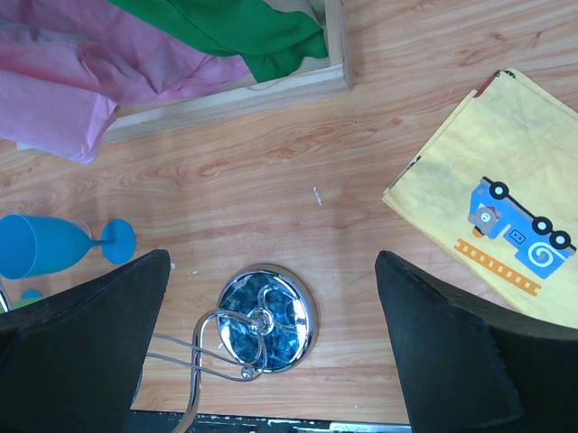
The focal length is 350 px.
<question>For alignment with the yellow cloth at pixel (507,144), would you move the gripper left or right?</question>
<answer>right</answer>
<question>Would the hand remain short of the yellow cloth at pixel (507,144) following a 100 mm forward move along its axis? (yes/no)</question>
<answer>yes</answer>
